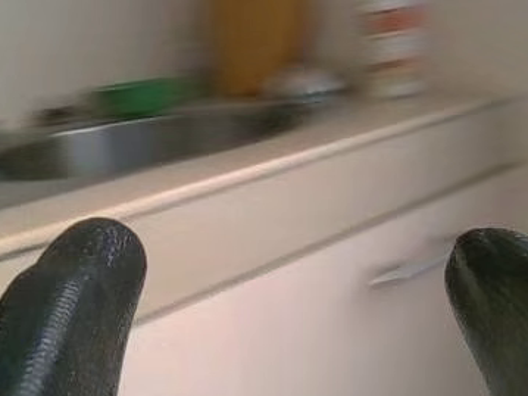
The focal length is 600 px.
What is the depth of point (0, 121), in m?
0.894
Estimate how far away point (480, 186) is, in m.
0.662
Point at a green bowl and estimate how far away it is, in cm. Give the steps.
Pixel: (143, 97)
Opposite edges: (138, 81), (142, 117)
Apparent span = √((142 - 138)² + (117 - 81)²) = 36 px
Physical span ≈ 5.5 cm
Distance from the camera = focal length · physical span / apparent span = 600 · 5.5 / 36 = 91.7 cm
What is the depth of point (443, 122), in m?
0.598
